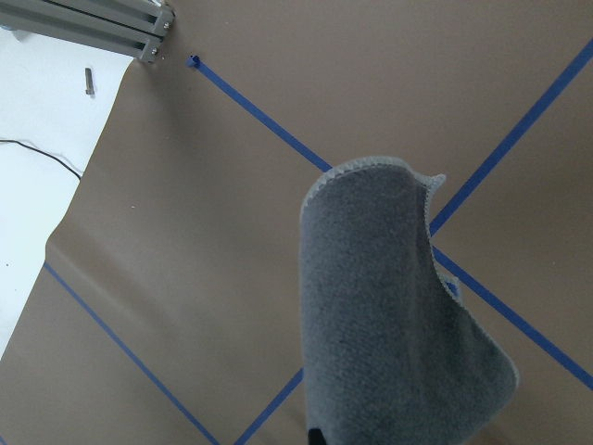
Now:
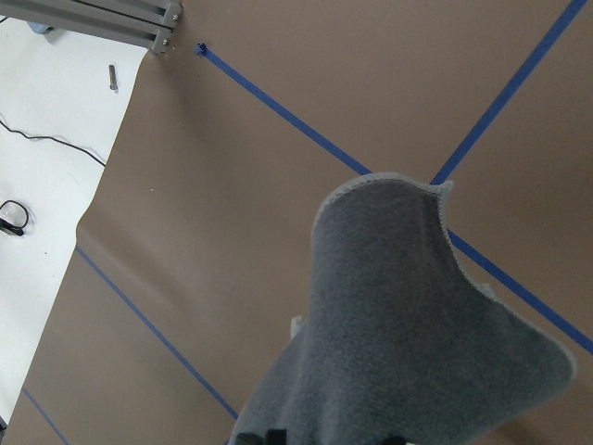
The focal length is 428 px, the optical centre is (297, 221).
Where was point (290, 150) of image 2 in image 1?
[288, 173]
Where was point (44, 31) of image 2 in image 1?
[14, 29]
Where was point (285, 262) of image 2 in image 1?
[279, 290]
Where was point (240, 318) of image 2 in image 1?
[227, 346]
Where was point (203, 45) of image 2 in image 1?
[196, 58]
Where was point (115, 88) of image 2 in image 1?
[91, 93]
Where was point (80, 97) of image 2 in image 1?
[51, 100]
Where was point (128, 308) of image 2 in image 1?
[102, 331]
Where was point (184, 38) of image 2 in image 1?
[176, 48]
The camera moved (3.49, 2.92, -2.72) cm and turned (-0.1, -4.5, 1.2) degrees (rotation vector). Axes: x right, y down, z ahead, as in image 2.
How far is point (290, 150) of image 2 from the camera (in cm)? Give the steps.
In image 1: (288, 173)
Lens distortion: small
With the camera's turn undone = (288, 173) rotated by (0.1, 4.5, -1.2) degrees = (321, 172)
Shift in x = 321 - 290 = 31 px
Pixels from centre = 321 - 297 = 24 px
Depth = (focal length · move right - pixels from centre · move ahead) / shift = (428 · 3.49 - 24 · (-2.72)) / 31 = (1493.72 - (-65.28)) / 31 = 1559 / 31 = 50.3 cm
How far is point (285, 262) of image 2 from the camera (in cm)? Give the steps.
In image 1: (279, 290)
Lens distortion: small
With the camera's turn undone = (279, 290) rotated by (0.1, 4.5, -1.2) degrees = (314, 289)
Shift in x = 314 - 285 = 29 px
Pixels from centre = 314 - 297 = 17 px
Depth = (focal length · move right - pixels from centre · move ahead) / shift = (428 · 3.49 - 17 · (-2.72)) / 29 = (1493.72 - (-46.24)) / 29 = 1539.96 / 29 = 53.1 cm
